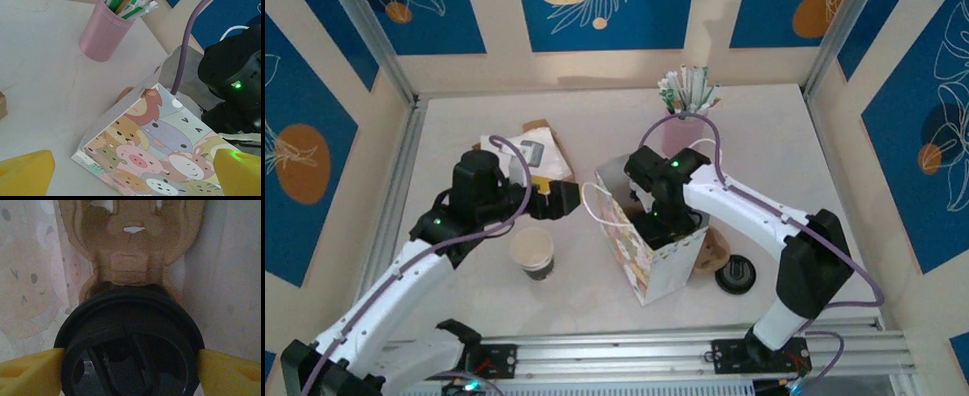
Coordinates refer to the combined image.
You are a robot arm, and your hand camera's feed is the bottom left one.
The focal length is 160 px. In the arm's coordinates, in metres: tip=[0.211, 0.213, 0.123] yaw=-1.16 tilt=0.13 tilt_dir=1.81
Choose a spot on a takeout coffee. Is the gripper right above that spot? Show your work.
Takeout coffee: pixel (130, 343)
Going straight down, the gripper lands at: (131, 355)
Gap right in the picture: about 0.000 m
Gap up in the picture: about 0.014 m
Picture right, in the arm's axes = (cos(yaw), sin(yaw)) = (cos(-1.16), sin(-1.16)) = (0.399, -0.917)
Picture up, in the arm's axes = (-sin(yaw), cos(yaw)) = (0.917, 0.399)
Move = gap right * picture right + gap up * picture up = 0.000 * (0.399, -0.917) + 0.014 * (0.917, 0.399) = (0.013, 0.006) m
Target = tip + move = (0.211, 0.213) + (0.013, 0.006) = (0.224, 0.219) m
Distance to move = sqrt(0.013^2 + 0.006^2) = 0.014 m
Lined up (within 0.02 m)? 0.014 < 0.02, so yes
